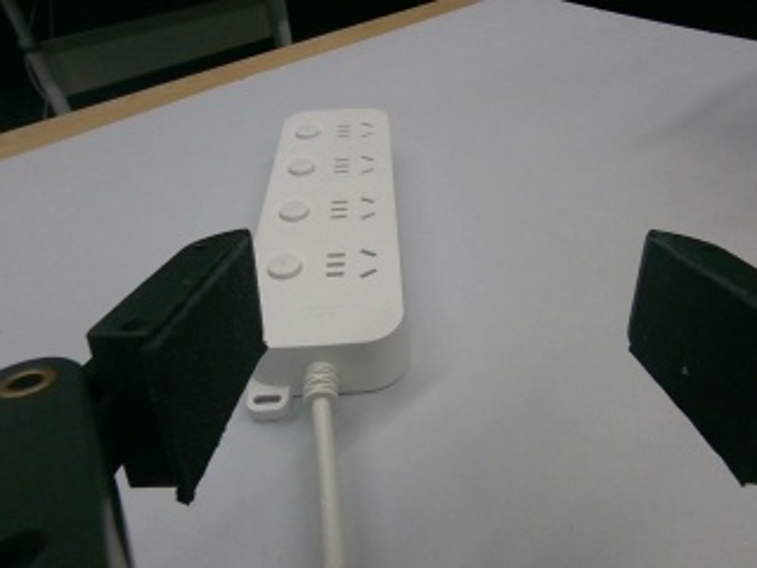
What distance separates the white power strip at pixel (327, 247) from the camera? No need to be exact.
0.24 metres
